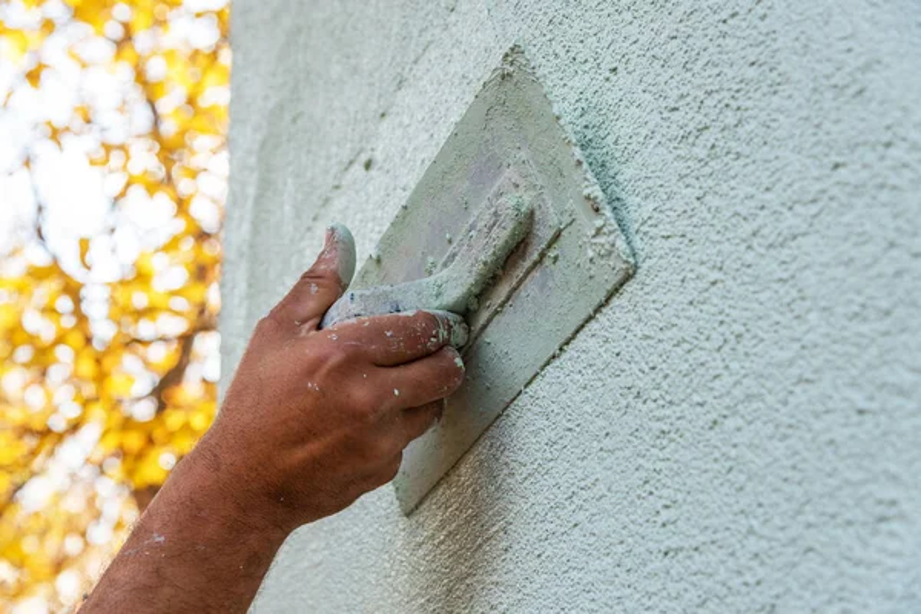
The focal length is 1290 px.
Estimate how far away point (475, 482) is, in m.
0.703
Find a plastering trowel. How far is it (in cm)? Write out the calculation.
Position in the image: (493, 260)
Edge pixels: (410, 508), (521, 52)
Size in pixels = sqrt((521 - 410)**2 + (508 - 52)**2) = 469 px
Physical size ~ 24.8 cm
Depth = focal length * physical size / size in pixels = 1290 * 24.8 / 469 = 68.2 cm
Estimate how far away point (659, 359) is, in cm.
58.9
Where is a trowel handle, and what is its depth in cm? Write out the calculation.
Position in the image: (455, 270)
Edge pixels: (321, 327), (531, 220)
Size in pixels = sqrt((531 - 321)**2 + (327 - 220)**2) = 236 px
Physical size ~ 12.6 cm
Depth = focal length * physical size / size in pixels = 1290 * 12.6 / 236 = 68.9 cm
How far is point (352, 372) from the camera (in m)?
0.662
